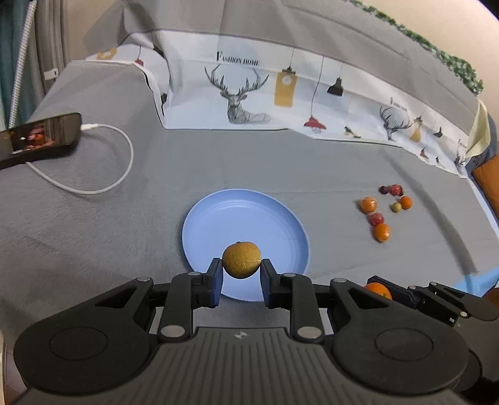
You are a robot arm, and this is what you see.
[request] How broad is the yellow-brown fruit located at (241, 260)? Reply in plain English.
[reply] Something like 2.4 centimetres.
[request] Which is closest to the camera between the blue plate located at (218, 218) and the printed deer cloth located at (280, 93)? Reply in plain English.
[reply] It's the blue plate.
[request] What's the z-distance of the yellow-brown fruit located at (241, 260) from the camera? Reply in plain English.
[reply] That's 13.8 centimetres.
